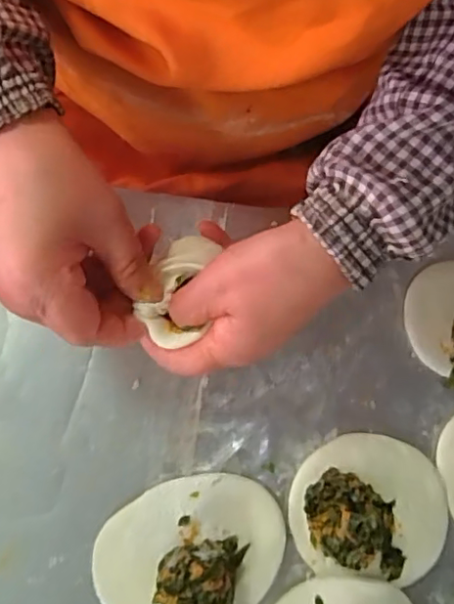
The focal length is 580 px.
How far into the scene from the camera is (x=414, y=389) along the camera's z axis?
0.379m

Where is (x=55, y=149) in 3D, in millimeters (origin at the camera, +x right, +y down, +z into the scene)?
(-85, -76, 280)

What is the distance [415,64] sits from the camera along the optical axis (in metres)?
0.274

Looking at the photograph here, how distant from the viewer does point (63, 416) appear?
14.99 inches

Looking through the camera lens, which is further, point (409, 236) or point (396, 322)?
point (396, 322)

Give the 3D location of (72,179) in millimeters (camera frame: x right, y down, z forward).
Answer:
(-75, -61, 280)

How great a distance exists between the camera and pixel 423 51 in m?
0.275

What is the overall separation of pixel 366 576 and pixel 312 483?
5.8cm

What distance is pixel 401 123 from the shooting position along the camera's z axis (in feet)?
0.830

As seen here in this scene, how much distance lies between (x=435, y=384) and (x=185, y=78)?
9.72 inches

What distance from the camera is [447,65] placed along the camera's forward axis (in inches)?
10.28

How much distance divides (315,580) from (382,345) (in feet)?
0.463

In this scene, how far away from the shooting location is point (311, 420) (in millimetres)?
376

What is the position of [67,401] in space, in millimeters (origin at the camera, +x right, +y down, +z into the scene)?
(-100, 60, 382)

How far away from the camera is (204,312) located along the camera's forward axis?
29.4 centimetres

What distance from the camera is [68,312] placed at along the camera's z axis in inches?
10.92

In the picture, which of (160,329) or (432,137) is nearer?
(432,137)

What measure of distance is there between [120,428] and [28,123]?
196mm

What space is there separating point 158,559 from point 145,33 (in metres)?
0.295

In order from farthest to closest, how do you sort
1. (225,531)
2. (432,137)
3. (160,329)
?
1. (225,531)
2. (160,329)
3. (432,137)

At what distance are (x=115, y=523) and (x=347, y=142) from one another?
0.260 m

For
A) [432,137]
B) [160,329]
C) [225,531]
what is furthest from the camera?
[225,531]

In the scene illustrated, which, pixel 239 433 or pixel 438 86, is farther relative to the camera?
pixel 239 433
